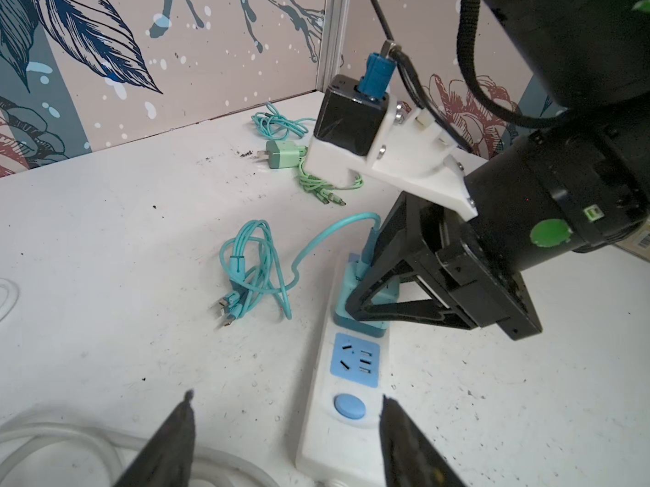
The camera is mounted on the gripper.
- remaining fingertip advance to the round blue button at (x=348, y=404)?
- 0.073 meters in the pointing direction.
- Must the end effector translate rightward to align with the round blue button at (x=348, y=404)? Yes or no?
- Yes.
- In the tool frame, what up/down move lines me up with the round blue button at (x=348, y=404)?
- Move the gripper 0.095 meters down.
